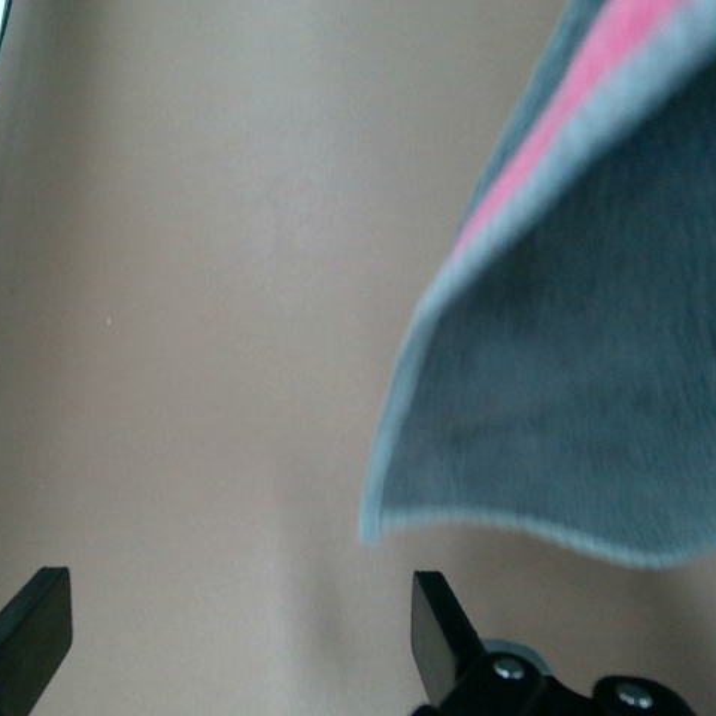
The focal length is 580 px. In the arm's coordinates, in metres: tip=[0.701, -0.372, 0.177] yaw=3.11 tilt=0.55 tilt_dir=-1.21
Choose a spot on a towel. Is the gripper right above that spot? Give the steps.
Towel: pixel (569, 403)
Going straight down, the gripper lands at: (339, 599)
Gap right in the picture ≈ 0.114 m
Gap up in the picture ≈ 0.069 m
Picture right, in the arm's axes = (cos(yaw), sin(yaw)) = (cos(3.11), sin(3.11)) = (-1.000, 0.032)
Picture up, in the arm's axes = (-sin(yaw), cos(yaw)) = (-0.032, -1.000)
Move = gap right * picture right + gap up * picture up = 0.114 * (-1.000, 0.032) + 0.069 * (-0.032, -1.000) = (-0.116, -0.065) m
Target = tip + move = (0.701, -0.372) + (-0.116, -0.065) = (0.585, -0.437) m
Length of the move = sqrt((-0.116)^2 + (-0.065)^2) = 0.133 m
Lined up (within 0.02 m)? 0.133 >= 0.02, so no
